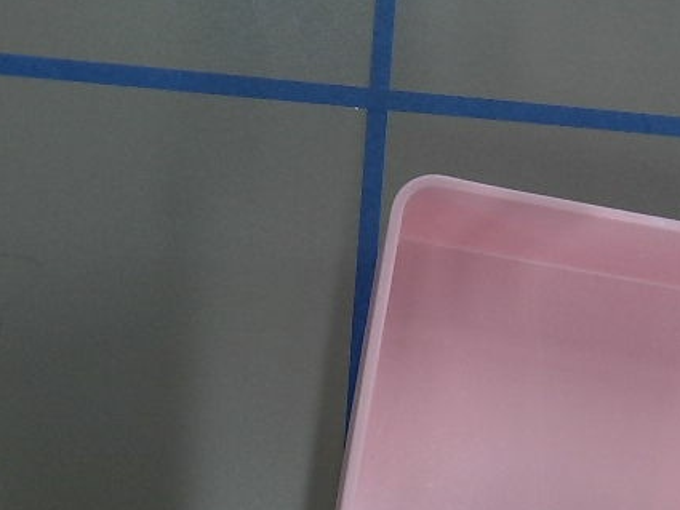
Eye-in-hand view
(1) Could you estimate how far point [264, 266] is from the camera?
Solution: 0.359 m
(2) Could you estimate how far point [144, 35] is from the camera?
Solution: 0.363 m
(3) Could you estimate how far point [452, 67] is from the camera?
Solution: 0.373 m
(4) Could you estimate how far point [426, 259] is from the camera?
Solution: 0.362 m
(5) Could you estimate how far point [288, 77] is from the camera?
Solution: 0.367 m
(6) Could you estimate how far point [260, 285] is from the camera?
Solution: 0.358 m
